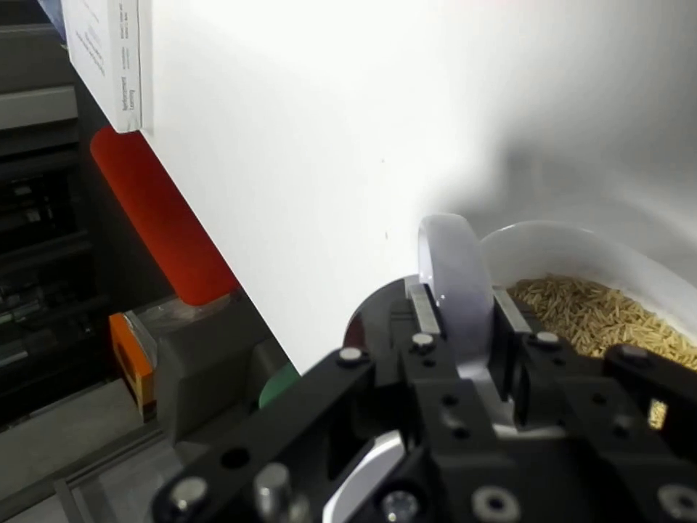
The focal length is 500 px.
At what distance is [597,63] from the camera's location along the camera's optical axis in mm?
237

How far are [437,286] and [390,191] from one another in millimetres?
238

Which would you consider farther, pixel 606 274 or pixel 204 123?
pixel 204 123

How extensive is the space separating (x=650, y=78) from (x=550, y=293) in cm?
12.1

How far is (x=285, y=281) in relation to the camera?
58.4 centimetres

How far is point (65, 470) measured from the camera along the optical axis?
224.7cm

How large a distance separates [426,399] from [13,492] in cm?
265.1

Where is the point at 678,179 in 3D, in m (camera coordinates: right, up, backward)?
(0.153, 0.038, -0.227)

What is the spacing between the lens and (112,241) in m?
4.614

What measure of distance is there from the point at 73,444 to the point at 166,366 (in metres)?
1.023

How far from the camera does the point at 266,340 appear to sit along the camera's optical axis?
5.683 ft

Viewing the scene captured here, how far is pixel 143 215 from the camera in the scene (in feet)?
3.021

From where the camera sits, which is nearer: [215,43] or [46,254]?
[215,43]

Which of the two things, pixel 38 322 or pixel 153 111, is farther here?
pixel 38 322

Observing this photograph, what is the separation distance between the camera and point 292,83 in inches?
17.24

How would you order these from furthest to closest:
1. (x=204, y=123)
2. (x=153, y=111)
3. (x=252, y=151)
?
(x=153, y=111)
(x=204, y=123)
(x=252, y=151)

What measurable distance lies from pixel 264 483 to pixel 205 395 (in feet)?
5.907

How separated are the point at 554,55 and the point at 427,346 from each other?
7.89 inches

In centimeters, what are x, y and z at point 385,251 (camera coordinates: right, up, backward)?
(3.1, 0.8, -41.8)

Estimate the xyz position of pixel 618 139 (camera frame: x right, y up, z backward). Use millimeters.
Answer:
(133, 60, -241)

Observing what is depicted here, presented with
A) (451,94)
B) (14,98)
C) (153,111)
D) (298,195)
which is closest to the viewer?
(451,94)

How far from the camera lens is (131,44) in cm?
67.6

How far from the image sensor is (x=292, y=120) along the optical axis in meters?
0.458
